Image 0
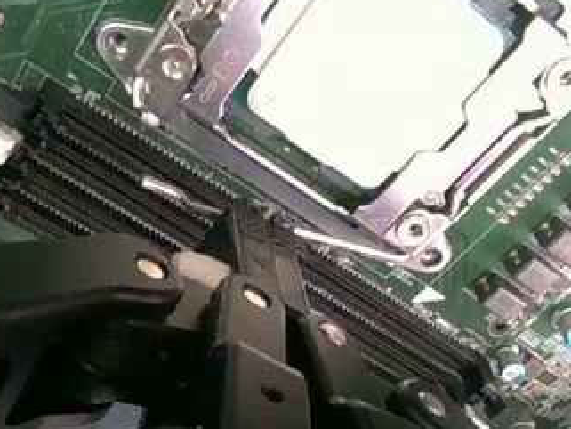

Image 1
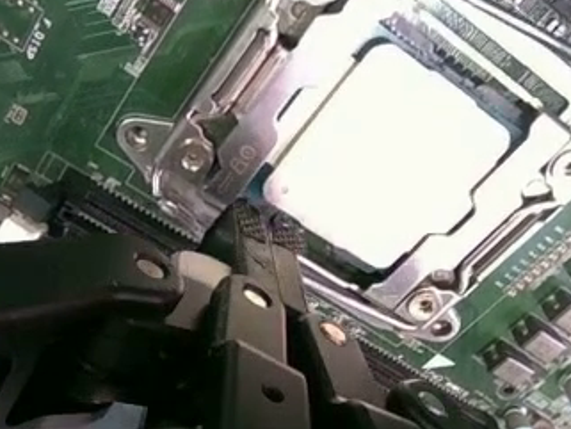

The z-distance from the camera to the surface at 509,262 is 18 centimetres.
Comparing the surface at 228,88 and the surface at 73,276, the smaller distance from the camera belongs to the surface at 73,276.
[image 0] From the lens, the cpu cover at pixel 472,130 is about 16 centimetres away.
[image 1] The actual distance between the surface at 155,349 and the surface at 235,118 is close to 6 centimetres.
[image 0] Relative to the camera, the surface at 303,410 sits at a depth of 9 centimetres.
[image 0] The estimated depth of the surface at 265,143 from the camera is 17 centimetres.
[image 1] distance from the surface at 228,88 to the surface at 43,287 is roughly 7 centimetres
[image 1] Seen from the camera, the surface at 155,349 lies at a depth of 11 centimetres.
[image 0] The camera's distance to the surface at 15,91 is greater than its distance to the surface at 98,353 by 4 centimetres.
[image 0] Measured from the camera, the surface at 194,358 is 11 centimetres away.
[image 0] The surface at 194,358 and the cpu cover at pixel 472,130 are 9 centimetres apart.
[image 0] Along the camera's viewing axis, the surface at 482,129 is 16 centimetres out.
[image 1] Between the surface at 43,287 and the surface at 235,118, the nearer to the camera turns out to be the surface at 43,287.
